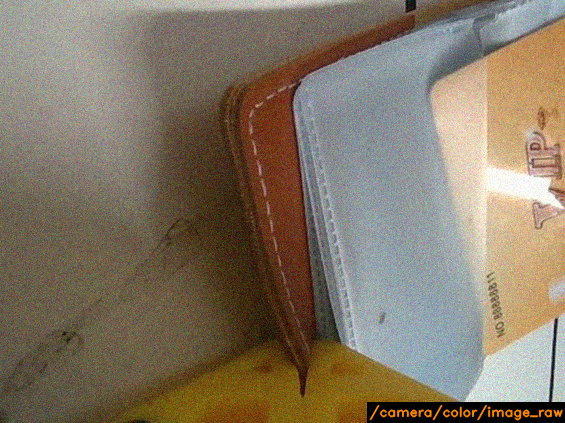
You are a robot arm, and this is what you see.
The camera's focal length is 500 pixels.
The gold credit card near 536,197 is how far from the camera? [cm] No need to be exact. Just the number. 12
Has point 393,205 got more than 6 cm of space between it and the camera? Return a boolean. true
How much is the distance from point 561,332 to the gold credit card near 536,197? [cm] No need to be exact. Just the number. 11
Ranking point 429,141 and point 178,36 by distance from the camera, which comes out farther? point 429,141
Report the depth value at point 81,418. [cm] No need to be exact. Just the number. 7
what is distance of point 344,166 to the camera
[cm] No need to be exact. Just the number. 8
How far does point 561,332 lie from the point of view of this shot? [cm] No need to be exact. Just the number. 21
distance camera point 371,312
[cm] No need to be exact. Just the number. 9
